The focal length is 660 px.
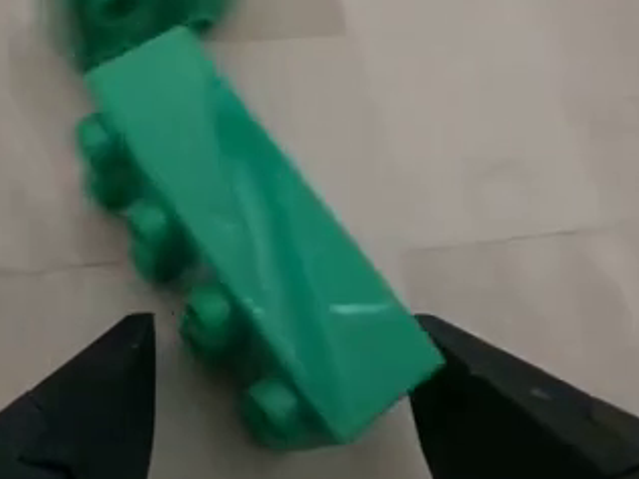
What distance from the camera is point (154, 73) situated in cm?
9.6

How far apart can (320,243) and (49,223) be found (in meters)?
0.056

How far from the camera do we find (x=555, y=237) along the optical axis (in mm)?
144

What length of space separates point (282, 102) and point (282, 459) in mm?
71

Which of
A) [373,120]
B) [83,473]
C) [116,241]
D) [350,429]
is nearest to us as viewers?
[83,473]

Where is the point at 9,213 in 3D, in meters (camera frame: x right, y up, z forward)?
(-0.058, 0.005, 0.115)

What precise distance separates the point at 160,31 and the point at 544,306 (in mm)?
93

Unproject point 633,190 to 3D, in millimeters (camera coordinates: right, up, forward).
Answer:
(67, 11, 153)

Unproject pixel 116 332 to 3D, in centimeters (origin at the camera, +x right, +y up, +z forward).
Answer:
(-3.0, -1.4, 9.3)

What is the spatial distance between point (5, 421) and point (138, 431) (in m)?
0.024

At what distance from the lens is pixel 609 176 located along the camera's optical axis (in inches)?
6.02

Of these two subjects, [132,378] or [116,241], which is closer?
[132,378]

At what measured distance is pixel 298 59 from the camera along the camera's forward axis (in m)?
0.143

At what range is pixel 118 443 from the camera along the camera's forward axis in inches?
2.98

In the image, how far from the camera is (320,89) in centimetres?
14.2

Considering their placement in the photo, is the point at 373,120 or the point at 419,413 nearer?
the point at 419,413

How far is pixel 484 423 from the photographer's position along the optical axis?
0.084 metres

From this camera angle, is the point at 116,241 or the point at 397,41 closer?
the point at 116,241

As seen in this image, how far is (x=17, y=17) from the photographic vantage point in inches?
5.09

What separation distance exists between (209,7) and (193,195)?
56 mm

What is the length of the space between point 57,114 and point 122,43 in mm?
19

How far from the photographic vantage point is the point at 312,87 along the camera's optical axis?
14.2 cm

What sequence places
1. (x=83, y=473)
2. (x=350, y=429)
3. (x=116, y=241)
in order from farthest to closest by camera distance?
(x=116, y=241), (x=350, y=429), (x=83, y=473)
